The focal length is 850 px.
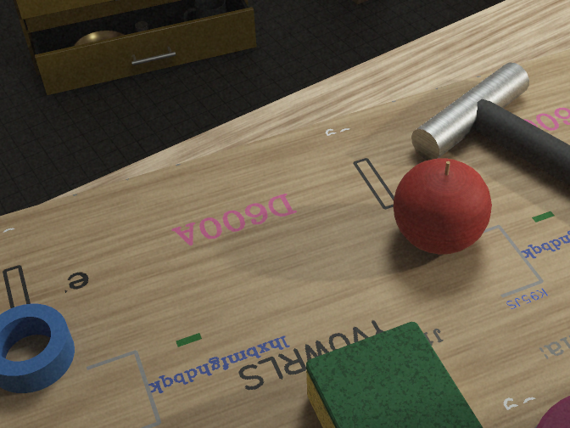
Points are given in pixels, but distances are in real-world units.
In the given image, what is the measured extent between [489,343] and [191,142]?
0.275 m

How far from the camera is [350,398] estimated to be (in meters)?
0.452

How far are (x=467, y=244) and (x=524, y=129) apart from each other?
120 mm

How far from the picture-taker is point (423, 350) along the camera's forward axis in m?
0.471

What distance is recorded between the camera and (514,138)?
2.000 feet

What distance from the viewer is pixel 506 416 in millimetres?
480

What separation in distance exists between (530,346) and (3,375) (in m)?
0.313

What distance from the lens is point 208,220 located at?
0.593m

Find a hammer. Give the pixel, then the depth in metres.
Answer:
(546, 153), 0.595 metres

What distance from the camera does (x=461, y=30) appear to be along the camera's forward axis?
0.736m

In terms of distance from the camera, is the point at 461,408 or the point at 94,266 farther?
the point at 94,266

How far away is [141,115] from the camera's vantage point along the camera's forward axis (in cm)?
213.4

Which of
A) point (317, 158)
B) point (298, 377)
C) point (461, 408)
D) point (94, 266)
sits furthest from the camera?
point (317, 158)

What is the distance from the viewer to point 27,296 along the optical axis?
1.816 feet

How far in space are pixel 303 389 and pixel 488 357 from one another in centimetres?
11.4

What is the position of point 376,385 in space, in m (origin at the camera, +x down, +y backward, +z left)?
(0.093, -0.457, -0.049)

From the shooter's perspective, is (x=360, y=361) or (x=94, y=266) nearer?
(x=360, y=361)

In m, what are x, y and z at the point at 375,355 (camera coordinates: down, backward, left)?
(0.079, -0.470, -0.050)
